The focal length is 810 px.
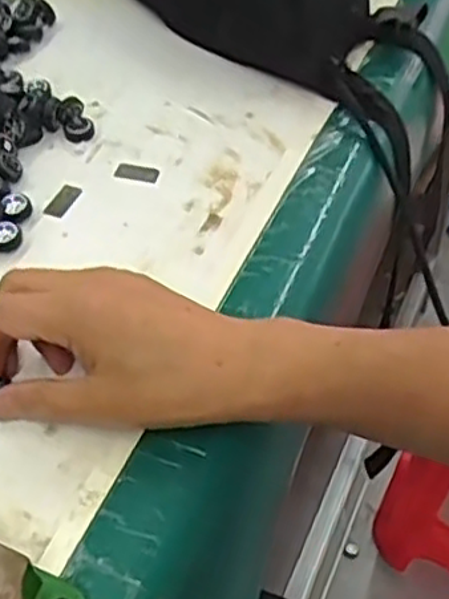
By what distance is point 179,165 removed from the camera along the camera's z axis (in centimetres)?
52.2

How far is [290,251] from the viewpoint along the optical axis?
0.47m

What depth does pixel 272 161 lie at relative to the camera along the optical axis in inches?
20.46

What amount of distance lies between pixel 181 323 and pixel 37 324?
0.06 meters

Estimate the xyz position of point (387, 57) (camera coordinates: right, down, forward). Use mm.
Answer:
(116, -172, 594)

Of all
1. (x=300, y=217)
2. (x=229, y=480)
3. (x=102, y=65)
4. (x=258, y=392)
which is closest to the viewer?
(x=258, y=392)

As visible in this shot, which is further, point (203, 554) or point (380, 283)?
point (380, 283)

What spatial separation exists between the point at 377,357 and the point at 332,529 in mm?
877

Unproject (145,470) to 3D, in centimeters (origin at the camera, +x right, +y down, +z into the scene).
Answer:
(-3.7, 8.0, 37.2)

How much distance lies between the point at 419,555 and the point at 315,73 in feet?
2.51

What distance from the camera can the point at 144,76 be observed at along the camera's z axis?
1.918 ft

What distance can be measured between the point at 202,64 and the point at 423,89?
0.16 m

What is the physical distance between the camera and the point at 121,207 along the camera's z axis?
0.50 m

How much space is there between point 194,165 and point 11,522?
0.856 ft

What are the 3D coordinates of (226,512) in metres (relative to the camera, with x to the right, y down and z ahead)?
(0.001, 0.106, 0.397)

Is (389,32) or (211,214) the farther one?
(389,32)

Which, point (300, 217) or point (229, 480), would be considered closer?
point (229, 480)

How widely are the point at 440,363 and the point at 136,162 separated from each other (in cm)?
25.9

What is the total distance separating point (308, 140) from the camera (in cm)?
53.5

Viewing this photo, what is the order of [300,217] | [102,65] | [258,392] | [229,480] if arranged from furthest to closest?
[102,65] → [300,217] → [229,480] → [258,392]

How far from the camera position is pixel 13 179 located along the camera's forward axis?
0.51 m

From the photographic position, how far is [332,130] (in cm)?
54.2

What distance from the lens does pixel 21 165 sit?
0.52 metres
